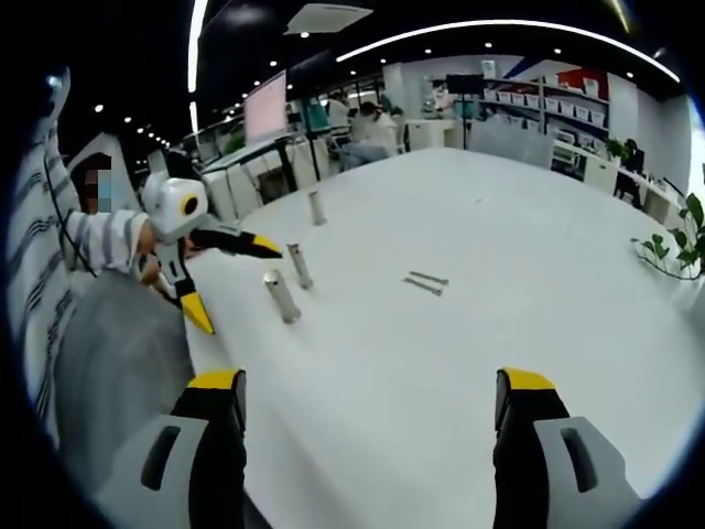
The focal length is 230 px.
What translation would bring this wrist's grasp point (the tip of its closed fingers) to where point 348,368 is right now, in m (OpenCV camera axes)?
(-0.018, 0.031, 0.082)

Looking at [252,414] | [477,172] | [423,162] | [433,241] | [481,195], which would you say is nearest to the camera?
[252,414]

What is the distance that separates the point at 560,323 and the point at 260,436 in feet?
1.087

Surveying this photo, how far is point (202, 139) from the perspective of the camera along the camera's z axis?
3.725m

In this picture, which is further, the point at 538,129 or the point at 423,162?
the point at 538,129

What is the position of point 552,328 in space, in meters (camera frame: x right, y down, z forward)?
(0.209, 0.066, 0.191)

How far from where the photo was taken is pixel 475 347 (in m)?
0.201

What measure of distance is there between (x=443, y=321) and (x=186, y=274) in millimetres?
284

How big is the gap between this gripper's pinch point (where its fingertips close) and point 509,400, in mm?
85

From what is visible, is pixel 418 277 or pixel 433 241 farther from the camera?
pixel 433 241

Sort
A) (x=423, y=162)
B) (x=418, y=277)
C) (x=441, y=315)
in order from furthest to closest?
(x=423, y=162), (x=418, y=277), (x=441, y=315)

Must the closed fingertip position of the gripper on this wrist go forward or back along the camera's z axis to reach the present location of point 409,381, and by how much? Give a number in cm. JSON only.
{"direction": "forward", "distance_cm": 6.2}

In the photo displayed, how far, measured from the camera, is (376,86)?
14.719 feet

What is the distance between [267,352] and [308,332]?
5.3 centimetres

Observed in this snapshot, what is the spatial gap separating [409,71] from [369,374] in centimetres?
613.1

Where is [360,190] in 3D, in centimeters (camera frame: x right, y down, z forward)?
(-0.8, -20.9, 59.0)

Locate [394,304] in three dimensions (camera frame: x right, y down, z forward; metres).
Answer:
(0.036, 0.040, 0.264)

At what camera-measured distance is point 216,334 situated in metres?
0.258

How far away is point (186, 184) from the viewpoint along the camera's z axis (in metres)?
0.196

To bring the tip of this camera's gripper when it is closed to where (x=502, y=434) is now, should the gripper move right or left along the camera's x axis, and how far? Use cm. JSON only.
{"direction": "right", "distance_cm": 3.8}

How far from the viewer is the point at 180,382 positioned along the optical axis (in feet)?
0.648

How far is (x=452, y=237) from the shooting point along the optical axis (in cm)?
35.7

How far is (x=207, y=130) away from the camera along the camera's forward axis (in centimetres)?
372.1

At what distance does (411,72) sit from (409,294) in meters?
5.994

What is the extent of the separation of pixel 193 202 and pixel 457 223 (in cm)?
40.7

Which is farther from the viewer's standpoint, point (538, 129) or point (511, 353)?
point (538, 129)

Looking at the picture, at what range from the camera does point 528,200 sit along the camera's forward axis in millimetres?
445
